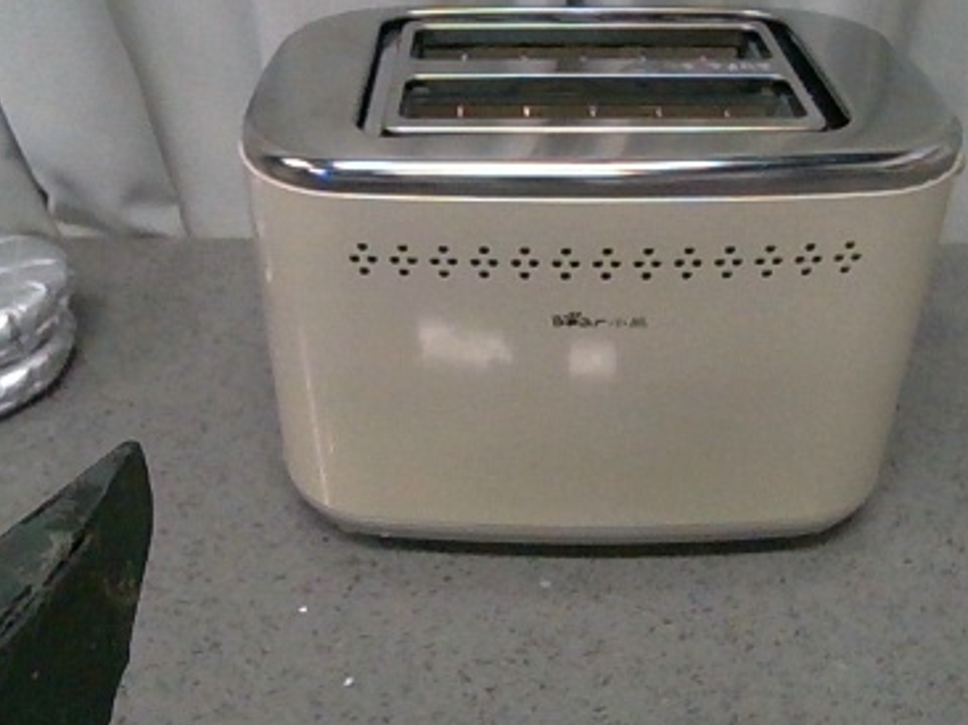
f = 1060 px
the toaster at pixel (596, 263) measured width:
23.2 cm.
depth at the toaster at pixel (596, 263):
35.2 cm.
